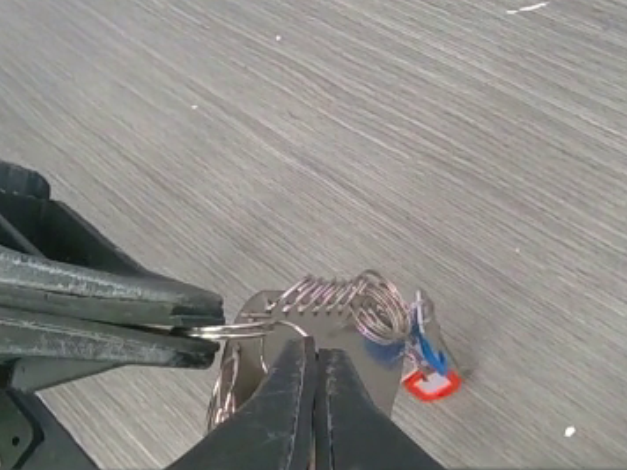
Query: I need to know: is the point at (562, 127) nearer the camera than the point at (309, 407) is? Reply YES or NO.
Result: NO.
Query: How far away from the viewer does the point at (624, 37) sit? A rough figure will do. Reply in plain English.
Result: The camera sees the point at (624, 37) at a depth of 38 cm.
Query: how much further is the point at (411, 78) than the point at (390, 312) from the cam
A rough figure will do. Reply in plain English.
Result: Relative to the point at (390, 312), the point at (411, 78) is further back by 22 cm.
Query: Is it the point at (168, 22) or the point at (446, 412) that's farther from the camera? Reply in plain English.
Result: In terms of distance to the camera, between the point at (168, 22) and the point at (446, 412) the larger belongs to the point at (168, 22).
